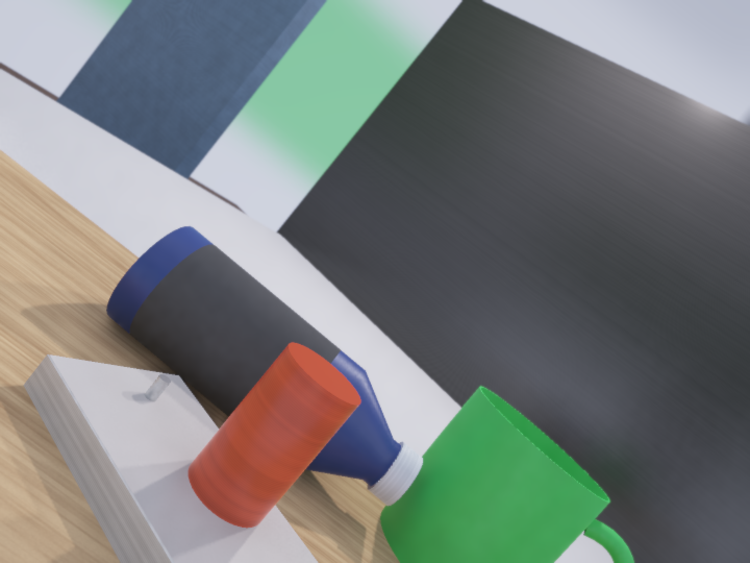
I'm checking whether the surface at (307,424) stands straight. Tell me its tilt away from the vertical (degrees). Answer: 0
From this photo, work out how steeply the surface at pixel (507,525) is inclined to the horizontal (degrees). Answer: 89
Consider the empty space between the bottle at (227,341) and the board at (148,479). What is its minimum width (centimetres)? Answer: 1.3
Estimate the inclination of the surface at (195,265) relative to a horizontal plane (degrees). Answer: 43
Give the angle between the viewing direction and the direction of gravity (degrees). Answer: 86
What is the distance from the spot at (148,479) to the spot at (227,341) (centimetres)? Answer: 9.3
